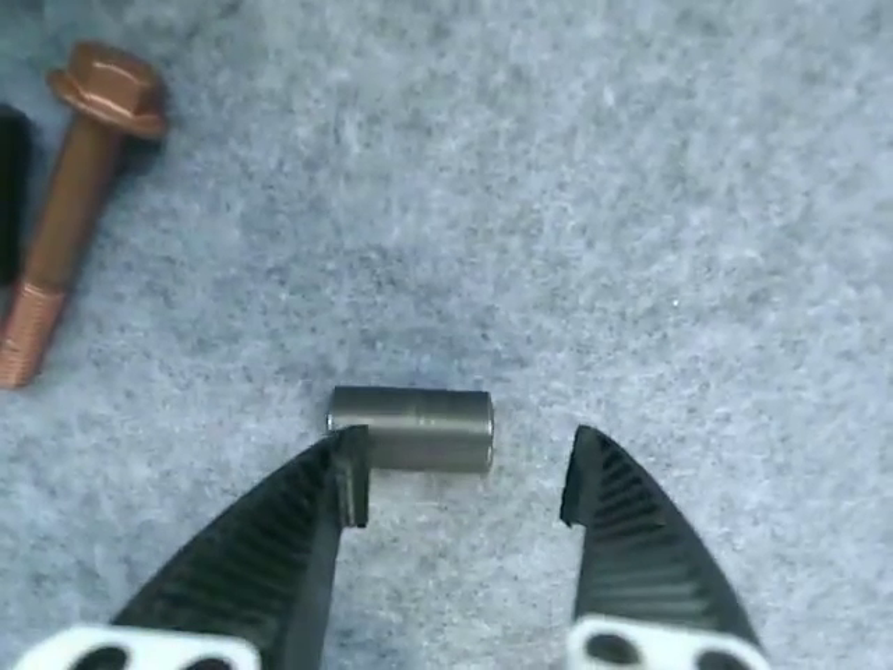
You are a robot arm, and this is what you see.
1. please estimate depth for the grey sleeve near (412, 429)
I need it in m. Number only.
0.133
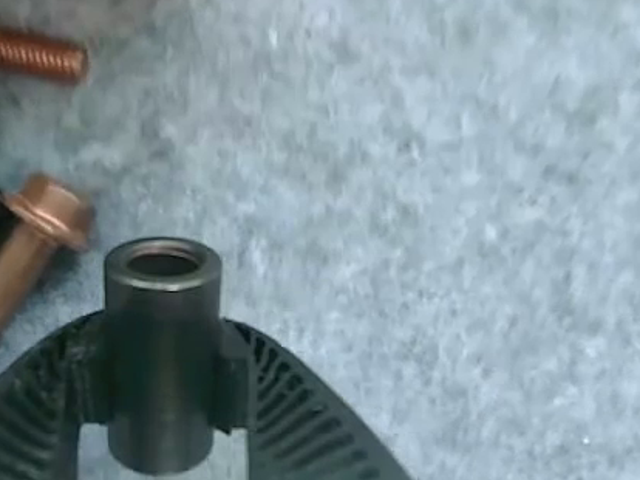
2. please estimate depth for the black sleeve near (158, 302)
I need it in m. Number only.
0.104
